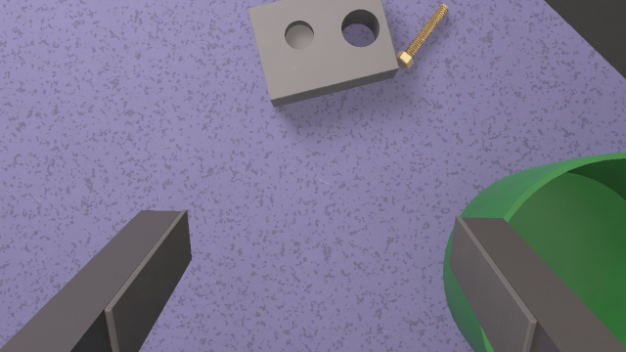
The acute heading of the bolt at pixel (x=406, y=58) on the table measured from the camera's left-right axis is 52 degrees.
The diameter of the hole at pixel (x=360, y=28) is 2.8 cm.
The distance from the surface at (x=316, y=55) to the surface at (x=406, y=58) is 7.0 cm.
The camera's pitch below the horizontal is 88 degrees.
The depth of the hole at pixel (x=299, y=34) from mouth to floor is 0.8 cm.
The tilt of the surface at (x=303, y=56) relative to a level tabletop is 0 degrees.
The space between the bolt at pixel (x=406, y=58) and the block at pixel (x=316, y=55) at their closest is 0.4 cm.
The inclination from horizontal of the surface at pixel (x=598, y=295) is 0 degrees.
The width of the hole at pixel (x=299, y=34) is 2.2 cm.
